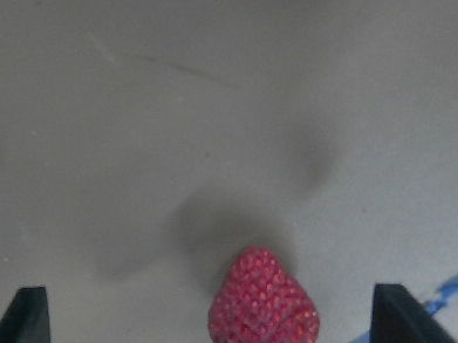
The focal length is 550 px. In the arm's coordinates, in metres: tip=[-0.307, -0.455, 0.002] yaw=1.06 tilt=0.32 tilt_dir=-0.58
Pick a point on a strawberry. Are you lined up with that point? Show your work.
Strawberry: pixel (265, 323)
Spot straight below the gripper: (208, 297)
Error right in the image ≈ 0.016 m
Error up in the image ≈ 0.001 m
Image right, in the arm's axes = (cos(yaw), sin(yaw)) = (cos(1.06), sin(1.06)) = (0.489, 0.872)
Image up, in the arm's axes = (-sin(yaw), cos(yaw)) = (-0.872, 0.489)
Move = error right · image right + error up · image up = 0.016 · (0.489, 0.872) + 0.001 · (-0.872, 0.489) = (0.007, 0.014) m
Target = tip + move = (-0.307, -0.455) + (0.007, 0.014) = (-0.300, -0.441) m
Distance to move = √(0.007² + 0.014²) = 0.016 m
Lined up (within 0.02 m)? 0.016 < 0.02, so yes
